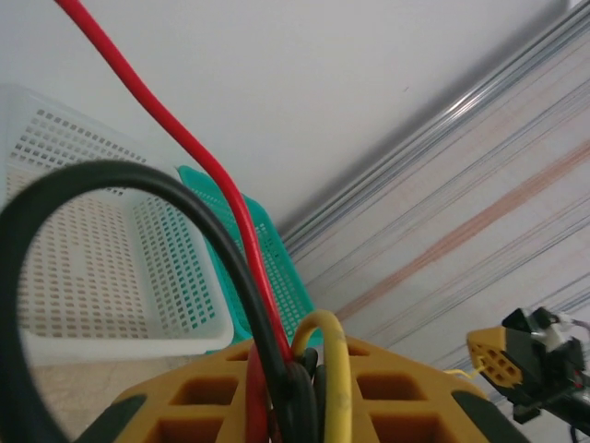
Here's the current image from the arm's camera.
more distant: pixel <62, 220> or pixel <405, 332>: pixel <405, 332>
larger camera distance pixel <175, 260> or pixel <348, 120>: pixel <348, 120>
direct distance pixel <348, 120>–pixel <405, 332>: 50.1 cm
